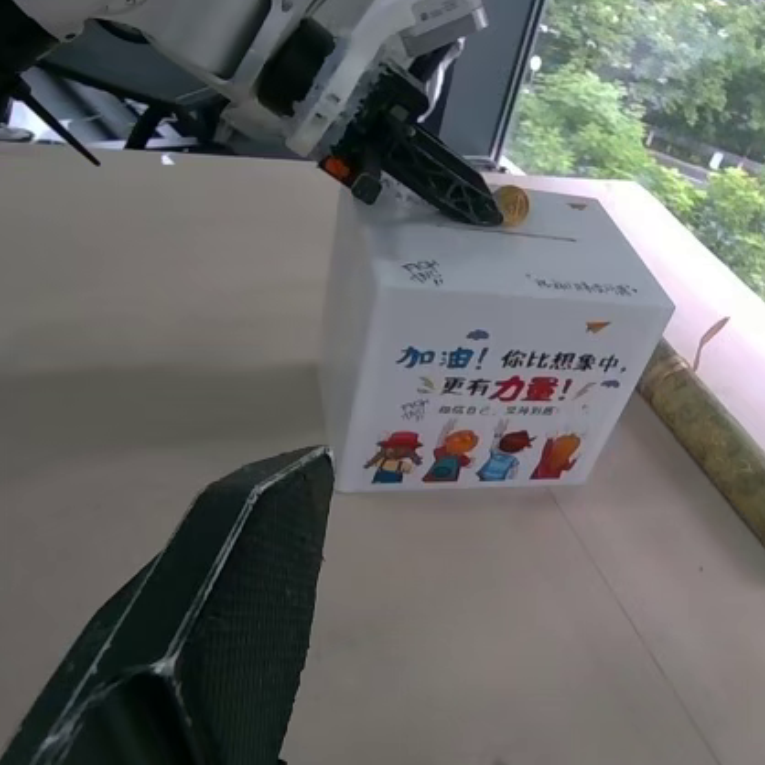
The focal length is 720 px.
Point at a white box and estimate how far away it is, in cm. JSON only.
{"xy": [487, 352], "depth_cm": 42.4}
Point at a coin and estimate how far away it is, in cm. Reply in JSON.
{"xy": [511, 200], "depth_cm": 45.3}
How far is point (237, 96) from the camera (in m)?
0.364
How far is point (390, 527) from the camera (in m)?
0.438
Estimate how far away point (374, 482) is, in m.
0.463
